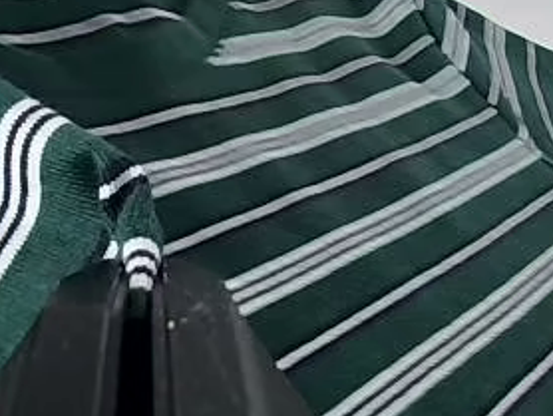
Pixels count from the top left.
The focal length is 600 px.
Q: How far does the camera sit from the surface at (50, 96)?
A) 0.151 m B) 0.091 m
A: A) 0.151 m
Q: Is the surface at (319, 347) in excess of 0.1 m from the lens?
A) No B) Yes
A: B) Yes
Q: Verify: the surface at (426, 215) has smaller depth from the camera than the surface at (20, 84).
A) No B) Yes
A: A) No
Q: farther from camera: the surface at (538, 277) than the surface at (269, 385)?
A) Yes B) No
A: A) Yes
